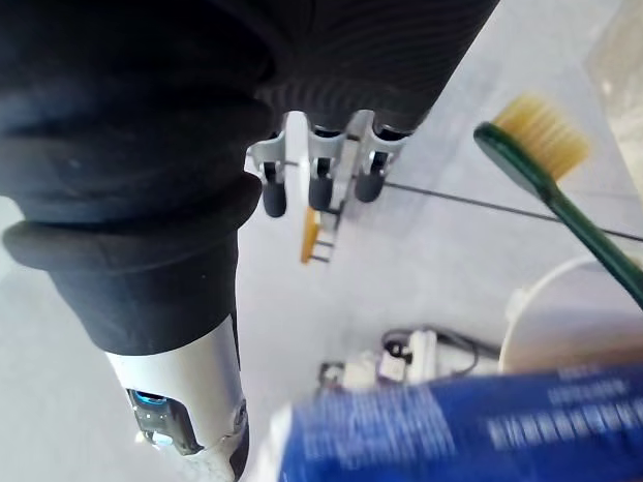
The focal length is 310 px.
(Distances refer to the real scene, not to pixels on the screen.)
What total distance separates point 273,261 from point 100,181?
73.2cm

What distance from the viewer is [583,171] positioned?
15.25 inches

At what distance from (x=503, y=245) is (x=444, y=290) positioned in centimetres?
17.8

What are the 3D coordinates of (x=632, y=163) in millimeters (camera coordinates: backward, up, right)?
(-205, 49, 199)

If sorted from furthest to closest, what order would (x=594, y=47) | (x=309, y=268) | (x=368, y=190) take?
(x=309, y=268)
(x=594, y=47)
(x=368, y=190)

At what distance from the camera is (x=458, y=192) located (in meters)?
0.46

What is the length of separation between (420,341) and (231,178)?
802 millimetres

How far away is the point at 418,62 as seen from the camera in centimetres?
8.5

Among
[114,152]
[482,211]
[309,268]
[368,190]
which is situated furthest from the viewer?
[309,268]

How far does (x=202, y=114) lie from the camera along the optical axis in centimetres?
5.3

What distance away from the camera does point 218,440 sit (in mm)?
90

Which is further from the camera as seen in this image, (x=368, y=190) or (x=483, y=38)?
(x=483, y=38)

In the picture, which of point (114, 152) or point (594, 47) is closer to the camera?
point (114, 152)

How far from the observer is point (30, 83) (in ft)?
0.12

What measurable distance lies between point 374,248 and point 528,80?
35.8 cm

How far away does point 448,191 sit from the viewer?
467 mm

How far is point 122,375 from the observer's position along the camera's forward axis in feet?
0.23

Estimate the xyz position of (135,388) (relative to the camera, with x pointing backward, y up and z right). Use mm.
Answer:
(-72, -35, -44)

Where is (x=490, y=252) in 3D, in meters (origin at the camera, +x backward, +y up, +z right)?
(-0.541, -0.021, 0.287)

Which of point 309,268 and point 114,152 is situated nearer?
point 114,152

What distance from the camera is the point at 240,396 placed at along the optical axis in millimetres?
96

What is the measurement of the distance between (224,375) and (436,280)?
2.038 ft

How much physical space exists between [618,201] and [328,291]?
0.57m
